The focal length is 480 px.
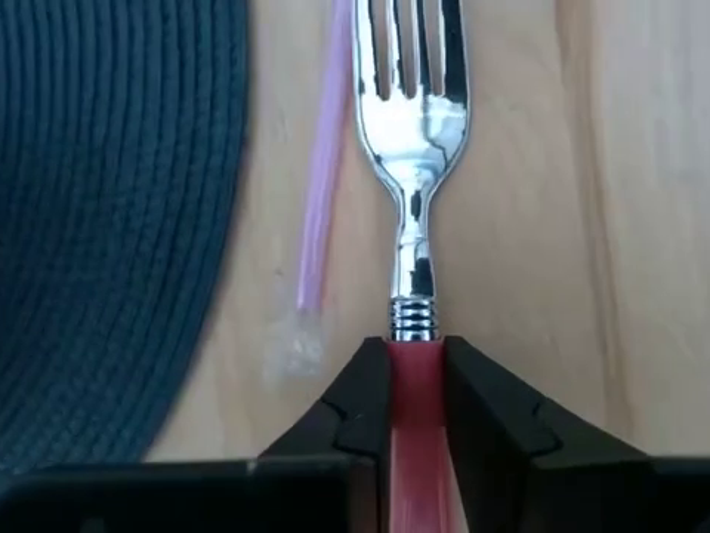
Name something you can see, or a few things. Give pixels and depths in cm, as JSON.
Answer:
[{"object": "fork", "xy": [407, 89], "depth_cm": 10.9}]

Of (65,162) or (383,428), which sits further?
(65,162)

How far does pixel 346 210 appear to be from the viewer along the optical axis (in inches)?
4.71

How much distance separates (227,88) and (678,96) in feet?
0.352

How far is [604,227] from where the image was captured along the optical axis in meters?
0.107

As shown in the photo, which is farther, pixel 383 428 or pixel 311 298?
pixel 311 298

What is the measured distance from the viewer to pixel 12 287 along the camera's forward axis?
0.450 ft

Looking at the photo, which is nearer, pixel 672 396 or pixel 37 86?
pixel 672 396

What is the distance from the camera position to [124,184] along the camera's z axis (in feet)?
0.428

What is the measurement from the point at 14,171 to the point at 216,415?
3.56 inches

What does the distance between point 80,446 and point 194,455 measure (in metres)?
0.033

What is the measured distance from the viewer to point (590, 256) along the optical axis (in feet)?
0.351

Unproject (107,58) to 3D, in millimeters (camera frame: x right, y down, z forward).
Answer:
(-68, -57, 133)

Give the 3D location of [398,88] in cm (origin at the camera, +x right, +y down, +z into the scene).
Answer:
(1.0, -4.1, 10.9)

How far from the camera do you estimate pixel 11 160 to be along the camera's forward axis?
0.138 m

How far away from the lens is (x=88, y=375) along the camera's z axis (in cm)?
13.1

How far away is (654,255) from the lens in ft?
0.342
